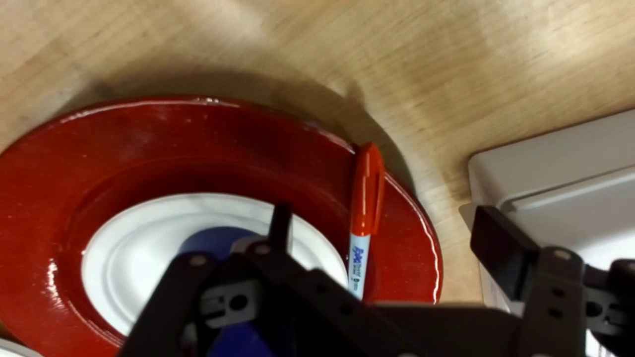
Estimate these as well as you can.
From the viewpoint of this photo, the red plate at pixel (149, 133) is 15.2 centimetres away.
From the viewpoint of this photo, the marker at pixel (363, 218) is 17.2 centimetres away.
From the viewpoint of this photo, pixel (35, 335) is 22.1 centimetres away.
From the viewpoint of this photo, pixel (57, 121) is 14.4 centimetres away.
From the viewpoint of this photo, pixel (452, 174) is 19.3 centimetres away.
From the viewpoint of this photo, pixel (69, 322) is 22.3 centimetres away.
The camera's distance to pixel (393, 105) comes out to 17.0 centimetres.
